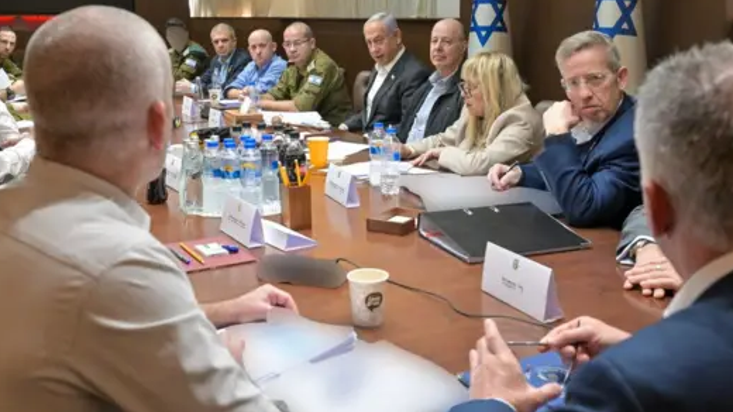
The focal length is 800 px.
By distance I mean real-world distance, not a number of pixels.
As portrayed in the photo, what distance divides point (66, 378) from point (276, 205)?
4.80ft

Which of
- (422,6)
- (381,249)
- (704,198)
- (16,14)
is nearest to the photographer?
(704,198)

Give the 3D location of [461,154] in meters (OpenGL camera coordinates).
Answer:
(0.34, 0.18, -2.83)

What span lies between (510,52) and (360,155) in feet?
5.50

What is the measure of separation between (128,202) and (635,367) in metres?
0.63

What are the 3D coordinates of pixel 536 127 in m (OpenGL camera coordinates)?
(0.62, 0.29, -2.89)

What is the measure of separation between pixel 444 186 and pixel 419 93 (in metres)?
1.75

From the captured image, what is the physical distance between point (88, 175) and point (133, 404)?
0.28 m

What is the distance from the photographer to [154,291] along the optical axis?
89 centimetres

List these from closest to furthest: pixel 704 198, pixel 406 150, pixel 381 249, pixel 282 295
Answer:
pixel 704 198 → pixel 282 295 → pixel 381 249 → pixel 406 150

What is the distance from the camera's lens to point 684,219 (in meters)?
0.85

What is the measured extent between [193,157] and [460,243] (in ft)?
2.97

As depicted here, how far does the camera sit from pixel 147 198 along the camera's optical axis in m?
2.47

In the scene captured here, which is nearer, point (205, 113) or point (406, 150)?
point (406, 150)

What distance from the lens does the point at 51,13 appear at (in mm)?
7793

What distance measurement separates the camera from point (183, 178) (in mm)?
2389

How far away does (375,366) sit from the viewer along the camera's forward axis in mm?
1276

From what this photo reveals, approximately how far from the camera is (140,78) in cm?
96

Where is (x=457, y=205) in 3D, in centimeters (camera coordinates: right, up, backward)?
(26, 0, -229)

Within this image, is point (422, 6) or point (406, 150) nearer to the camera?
point (406, 150)

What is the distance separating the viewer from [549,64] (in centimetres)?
472

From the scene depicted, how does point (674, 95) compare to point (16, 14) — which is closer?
point (674, 95)

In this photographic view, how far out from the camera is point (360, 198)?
8.19 feet
